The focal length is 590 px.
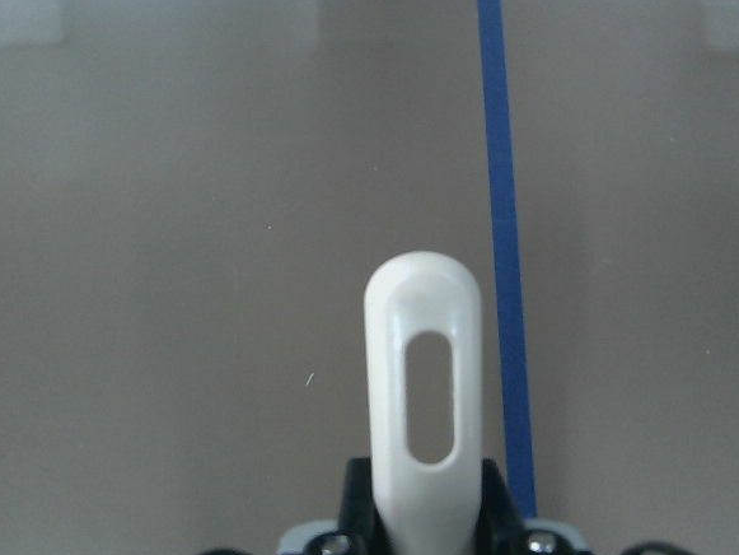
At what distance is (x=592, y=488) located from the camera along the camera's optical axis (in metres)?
0.214

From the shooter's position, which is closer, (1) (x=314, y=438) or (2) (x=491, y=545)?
(2) (x=491, y=545)

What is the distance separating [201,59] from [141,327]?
110mm

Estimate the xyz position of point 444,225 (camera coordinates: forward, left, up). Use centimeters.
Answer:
(23.0, -2.9, 2.0)

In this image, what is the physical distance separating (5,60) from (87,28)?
0.034 meters

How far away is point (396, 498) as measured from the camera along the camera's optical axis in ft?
0.433

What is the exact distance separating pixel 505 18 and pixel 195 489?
8.71 inches

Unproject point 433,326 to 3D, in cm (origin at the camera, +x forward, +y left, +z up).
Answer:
(13.6, -1.5, -1.1)

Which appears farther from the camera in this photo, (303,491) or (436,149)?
(436,149)

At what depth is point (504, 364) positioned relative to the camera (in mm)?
221

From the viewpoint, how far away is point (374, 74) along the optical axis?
0.789 ft

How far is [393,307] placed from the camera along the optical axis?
0.136 m

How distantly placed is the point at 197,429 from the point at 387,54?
0.540ft

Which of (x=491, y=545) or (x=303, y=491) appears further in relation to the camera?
(x=303, y=491)

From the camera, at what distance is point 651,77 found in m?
0.243

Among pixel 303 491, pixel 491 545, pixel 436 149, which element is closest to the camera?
pixel 491 545

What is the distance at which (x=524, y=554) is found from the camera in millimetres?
109

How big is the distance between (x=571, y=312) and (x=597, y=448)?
5.1cm

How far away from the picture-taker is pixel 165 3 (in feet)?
0.801

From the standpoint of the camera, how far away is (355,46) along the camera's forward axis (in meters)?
0.243

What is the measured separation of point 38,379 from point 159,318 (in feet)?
0.158

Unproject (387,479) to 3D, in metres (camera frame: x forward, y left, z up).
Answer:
(0.133, -0.004, -0.046)

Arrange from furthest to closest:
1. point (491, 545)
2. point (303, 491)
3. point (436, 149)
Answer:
point (436, 149)
point (303, 491)
point (491, 545)
